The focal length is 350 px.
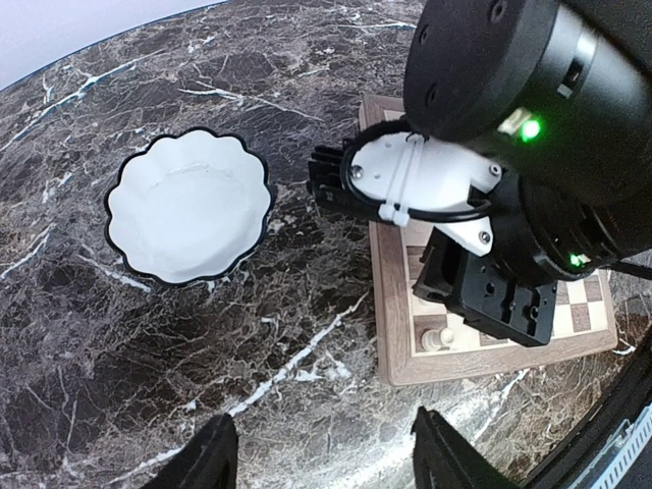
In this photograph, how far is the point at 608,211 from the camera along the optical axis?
0.091 metres

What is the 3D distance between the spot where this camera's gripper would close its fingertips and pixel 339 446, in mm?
189

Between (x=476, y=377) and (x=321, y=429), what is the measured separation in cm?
13.5

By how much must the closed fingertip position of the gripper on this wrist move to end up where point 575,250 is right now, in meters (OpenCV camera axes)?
(0.098, -0.052, 0.019)

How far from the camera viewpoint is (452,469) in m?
0.060

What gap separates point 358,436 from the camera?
25.3 centimetres

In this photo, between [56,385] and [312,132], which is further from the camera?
[312,132]

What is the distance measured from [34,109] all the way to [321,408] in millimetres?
482

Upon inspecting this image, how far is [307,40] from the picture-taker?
0.406m

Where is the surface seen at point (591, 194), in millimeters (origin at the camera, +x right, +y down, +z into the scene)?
(70, -13, 70)

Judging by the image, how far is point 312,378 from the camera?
266 mm

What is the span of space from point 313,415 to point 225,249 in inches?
5.96

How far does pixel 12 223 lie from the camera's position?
27.3 centimetres

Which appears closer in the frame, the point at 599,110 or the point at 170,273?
the point at 599,110

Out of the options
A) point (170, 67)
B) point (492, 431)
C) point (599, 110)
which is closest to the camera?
point (599, 110)

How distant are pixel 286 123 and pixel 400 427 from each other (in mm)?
309

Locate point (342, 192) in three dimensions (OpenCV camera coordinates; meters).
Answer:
(0.012, -0.025, 0.163)

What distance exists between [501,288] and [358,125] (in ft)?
0.864

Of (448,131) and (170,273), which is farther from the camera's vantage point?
(170,273)

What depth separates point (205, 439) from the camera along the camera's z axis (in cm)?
7.3

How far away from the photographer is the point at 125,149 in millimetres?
318

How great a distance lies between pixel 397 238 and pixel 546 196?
17.5 centimetres

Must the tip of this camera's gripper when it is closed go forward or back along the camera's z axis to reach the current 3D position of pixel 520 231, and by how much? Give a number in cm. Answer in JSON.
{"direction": "forward", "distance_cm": 3.9}

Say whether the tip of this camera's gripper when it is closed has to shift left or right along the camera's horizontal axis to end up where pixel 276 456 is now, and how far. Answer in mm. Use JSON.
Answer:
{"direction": "left", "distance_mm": 34}

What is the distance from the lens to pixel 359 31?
42.8 centimetres

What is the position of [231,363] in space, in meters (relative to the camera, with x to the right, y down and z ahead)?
(-0.068, 0.093, 0.262)

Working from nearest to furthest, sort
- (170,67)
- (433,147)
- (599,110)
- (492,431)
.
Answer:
(599,110)
(433,147)
(492,431)
(170,67)
